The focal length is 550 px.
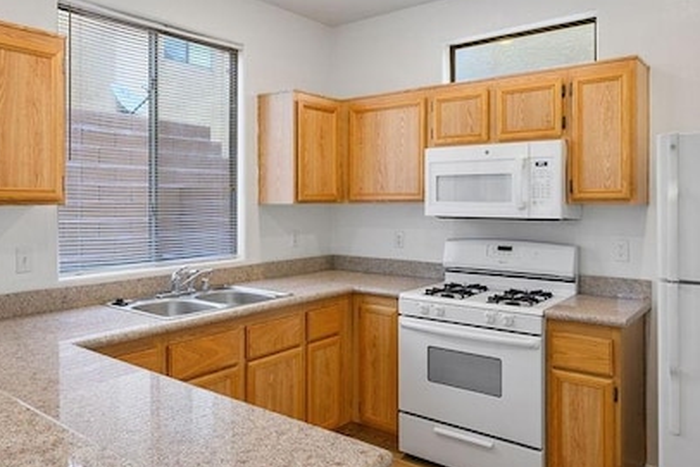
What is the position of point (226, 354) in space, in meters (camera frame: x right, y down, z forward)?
(-0.62, 0.60, 2.76)

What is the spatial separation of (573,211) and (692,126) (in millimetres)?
710

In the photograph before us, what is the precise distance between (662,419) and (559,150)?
1.35 meters

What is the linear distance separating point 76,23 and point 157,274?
4.76ft

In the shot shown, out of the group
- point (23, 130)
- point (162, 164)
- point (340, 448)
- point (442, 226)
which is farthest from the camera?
point (442, 226)

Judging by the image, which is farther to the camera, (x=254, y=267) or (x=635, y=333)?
(x=254, y=267)

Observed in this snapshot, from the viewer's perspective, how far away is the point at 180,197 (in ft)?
11.1

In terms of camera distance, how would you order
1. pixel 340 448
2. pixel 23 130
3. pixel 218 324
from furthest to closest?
1. pixel 218 324
2. pixel 23 130
3. pixel 340 448

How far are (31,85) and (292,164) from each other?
1.75 m

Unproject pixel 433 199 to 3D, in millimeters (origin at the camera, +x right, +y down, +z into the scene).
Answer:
(506, -221, 3495)

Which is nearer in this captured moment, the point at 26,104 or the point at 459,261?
the point at 26,104

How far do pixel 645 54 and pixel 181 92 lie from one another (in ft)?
8.79

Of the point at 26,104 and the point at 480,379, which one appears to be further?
the point at 480,379

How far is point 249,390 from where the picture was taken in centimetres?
292

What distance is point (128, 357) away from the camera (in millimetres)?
2290

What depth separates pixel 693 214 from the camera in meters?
2.32

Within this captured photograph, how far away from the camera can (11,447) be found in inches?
29.7

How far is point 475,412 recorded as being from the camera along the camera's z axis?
3.04m

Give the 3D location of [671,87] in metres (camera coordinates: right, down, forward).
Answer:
(1.70, -0.79, 3.09)

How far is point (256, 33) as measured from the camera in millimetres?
3723

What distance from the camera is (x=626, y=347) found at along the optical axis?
2.83 m

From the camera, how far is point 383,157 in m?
3.80

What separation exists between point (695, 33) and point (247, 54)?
2586 mm
